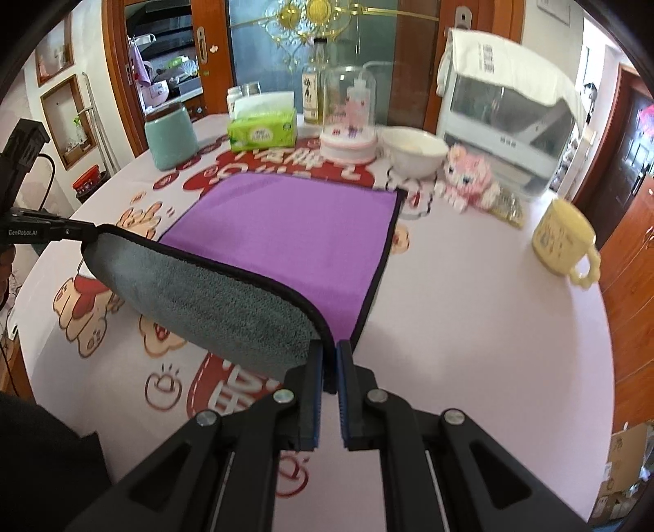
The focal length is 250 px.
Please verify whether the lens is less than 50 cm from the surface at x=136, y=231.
Yes.

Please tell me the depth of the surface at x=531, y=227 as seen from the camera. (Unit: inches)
The camera is 12.5 in from the surface at x=531, y=227.

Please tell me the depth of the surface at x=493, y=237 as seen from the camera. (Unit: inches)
That's 11.7 in.

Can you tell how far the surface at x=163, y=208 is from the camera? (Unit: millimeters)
The depth is 338 mm.

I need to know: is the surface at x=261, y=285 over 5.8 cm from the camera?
Yes.

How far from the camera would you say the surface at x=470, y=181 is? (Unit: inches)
It's roughly 11.5 in from the lens.

